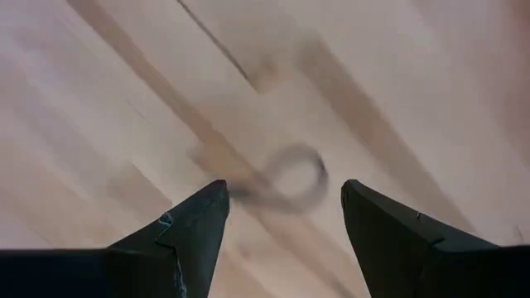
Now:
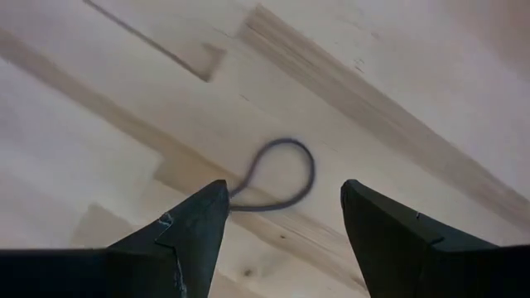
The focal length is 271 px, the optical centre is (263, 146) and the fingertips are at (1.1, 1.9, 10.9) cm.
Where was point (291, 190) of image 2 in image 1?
[298, 191]
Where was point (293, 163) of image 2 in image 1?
[306, 169]
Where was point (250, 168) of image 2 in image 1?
[268, 164]
